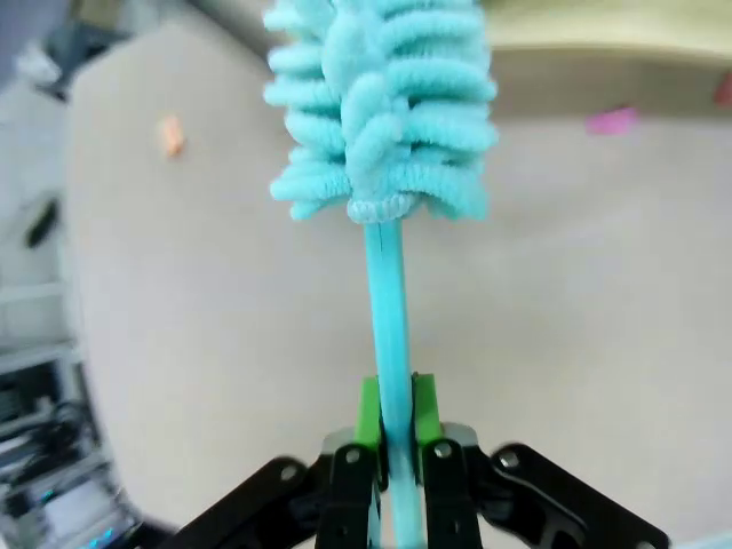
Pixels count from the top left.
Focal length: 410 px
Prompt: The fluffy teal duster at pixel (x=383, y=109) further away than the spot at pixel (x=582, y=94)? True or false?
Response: false

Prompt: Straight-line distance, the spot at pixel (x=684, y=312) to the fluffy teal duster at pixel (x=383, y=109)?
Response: 30.6 cm or so.

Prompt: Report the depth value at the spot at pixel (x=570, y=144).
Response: Somewhere near 28.3 cm.

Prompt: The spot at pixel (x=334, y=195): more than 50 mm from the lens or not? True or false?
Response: true

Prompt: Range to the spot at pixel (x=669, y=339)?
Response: I'd say 27.3 cm.

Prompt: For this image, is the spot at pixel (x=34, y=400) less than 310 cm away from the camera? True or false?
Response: true

